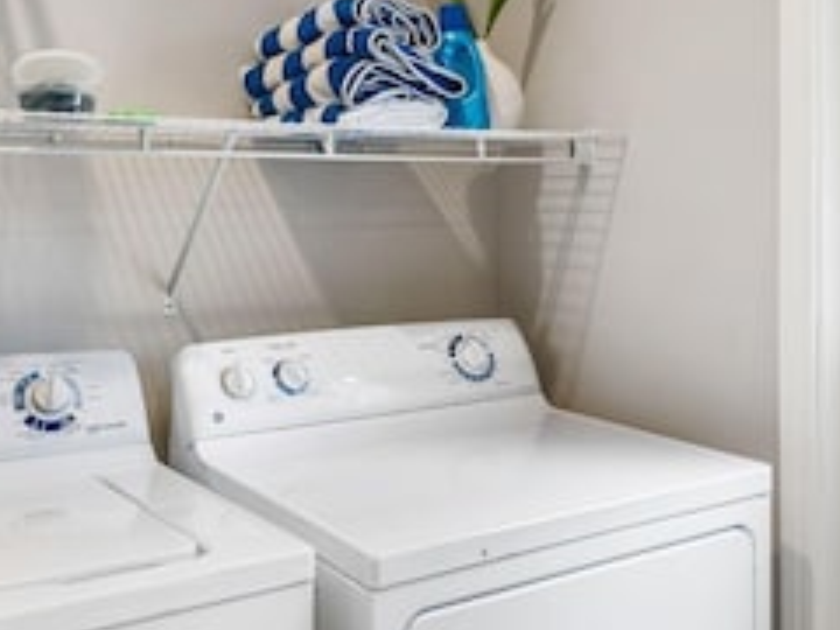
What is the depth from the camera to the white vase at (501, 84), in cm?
211.5
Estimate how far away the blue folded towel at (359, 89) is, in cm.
182.7
